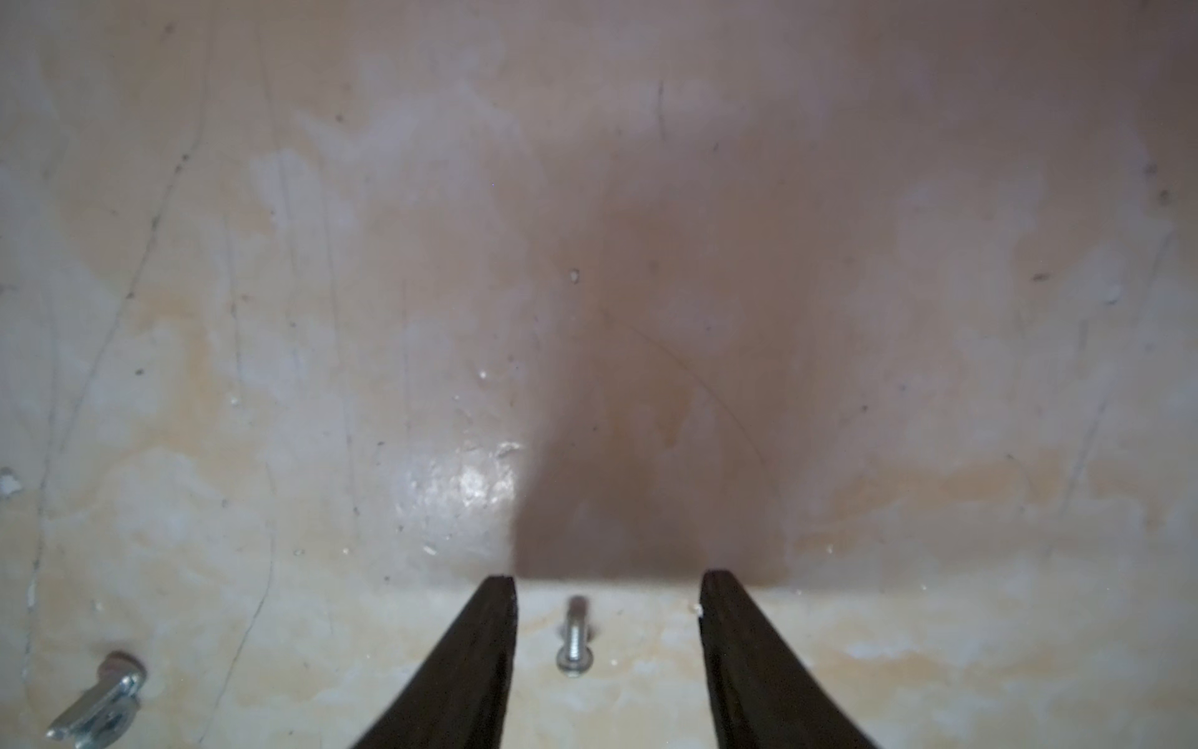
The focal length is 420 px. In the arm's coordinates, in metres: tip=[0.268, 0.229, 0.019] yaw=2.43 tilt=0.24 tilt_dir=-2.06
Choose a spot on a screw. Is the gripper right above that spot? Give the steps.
Screw: at (576, 659)
Spot straight below the gripper: (606, 575)
Error right in the image: about -0.008 m
Error up in the image: about -0.025 m
Image right, in the arm's axes = (cos(yaw), sin(yaw)) = (cos(2.43), sin(2.43)) = (-0.757, 0.653)
Image up, in the arm's axes = (-sin(yaw), cos(yaw)) = (-0.653, -0.757)
Move = error right * image right + error up * image up = -0.008 * (-0.757, 0.653) + (-0.025) * (-0.653, -0.757) = (0.022, 0.014) m
Target = tip + move = (0.268, 0.229) + (0.022, 0.014) = (0.290, 0.243) m
Distance to move = sqrt(0.022^2 + 0.014^2) = 0.026 m
Lined up (within 0.02 m)? 0.026 >= 0.02, so no
